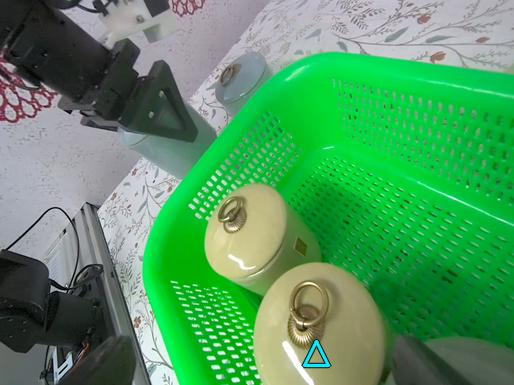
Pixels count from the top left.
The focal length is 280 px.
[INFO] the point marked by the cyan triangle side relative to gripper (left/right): right
